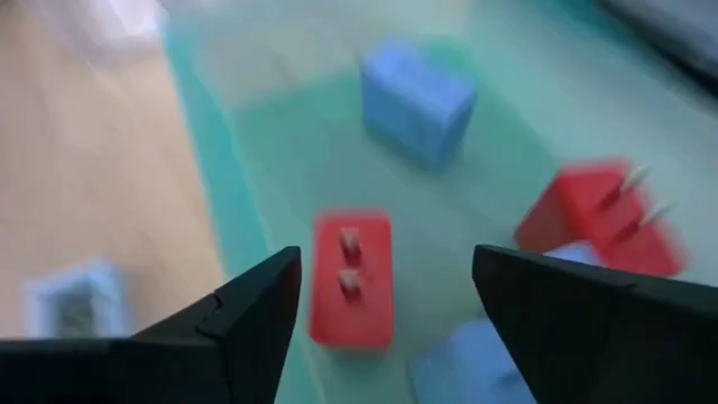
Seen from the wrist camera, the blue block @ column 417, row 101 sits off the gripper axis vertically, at 3.9 cm up.
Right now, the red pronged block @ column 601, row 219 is 8.0 cm from the gripper tips.
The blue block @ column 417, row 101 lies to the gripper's right.
